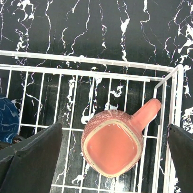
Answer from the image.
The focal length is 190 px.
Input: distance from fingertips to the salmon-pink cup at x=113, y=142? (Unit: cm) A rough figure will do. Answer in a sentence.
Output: It measures 3 cm.
